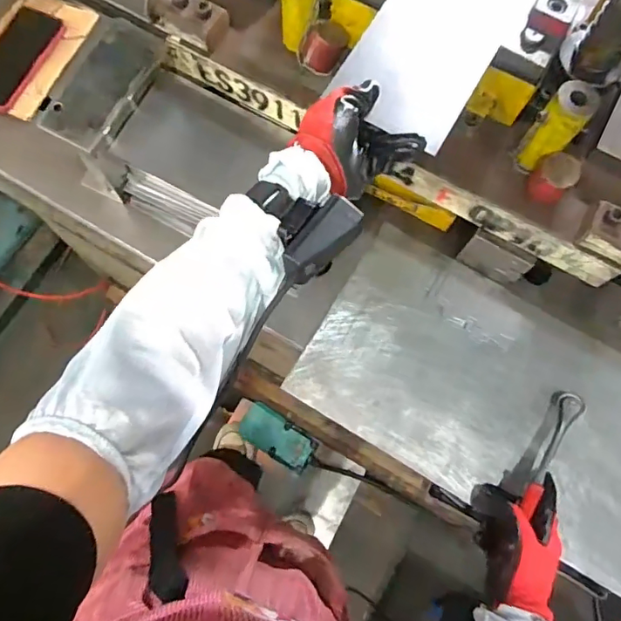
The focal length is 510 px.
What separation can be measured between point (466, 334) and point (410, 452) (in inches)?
6.40

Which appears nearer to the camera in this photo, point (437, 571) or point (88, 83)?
point (88, 83)

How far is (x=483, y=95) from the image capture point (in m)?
0.560

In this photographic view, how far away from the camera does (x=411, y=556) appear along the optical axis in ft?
4.999

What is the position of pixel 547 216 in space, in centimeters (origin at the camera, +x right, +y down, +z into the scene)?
(25.4, -10.1, 54.9)

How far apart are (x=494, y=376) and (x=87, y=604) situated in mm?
504

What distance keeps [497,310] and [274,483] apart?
96.4cm

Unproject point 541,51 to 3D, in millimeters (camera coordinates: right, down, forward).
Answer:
(227, -255, 504)

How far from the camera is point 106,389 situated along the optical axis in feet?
0.947

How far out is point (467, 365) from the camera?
64.2cm

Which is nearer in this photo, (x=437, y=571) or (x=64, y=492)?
(x=64, y=492)

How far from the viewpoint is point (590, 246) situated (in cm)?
52.1

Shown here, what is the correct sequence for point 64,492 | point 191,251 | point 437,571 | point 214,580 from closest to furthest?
point 64,492 < point 191,251 < point 214,580 < point 437,571

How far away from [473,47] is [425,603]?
146.9cm

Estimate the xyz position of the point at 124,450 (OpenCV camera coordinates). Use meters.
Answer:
(-0.101, 0.076, 0.278)

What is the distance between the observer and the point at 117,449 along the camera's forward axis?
0.276m

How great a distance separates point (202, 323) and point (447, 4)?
41.9 cm

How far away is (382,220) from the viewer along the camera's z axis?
2.219ft

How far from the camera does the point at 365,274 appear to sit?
66.6cm

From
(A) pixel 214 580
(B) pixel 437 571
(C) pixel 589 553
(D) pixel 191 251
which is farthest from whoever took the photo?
(B) pixel 437 571

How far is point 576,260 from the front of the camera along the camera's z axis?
0.550m

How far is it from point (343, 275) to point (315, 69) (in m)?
0.246

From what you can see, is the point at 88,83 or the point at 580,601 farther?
the point at 580,601
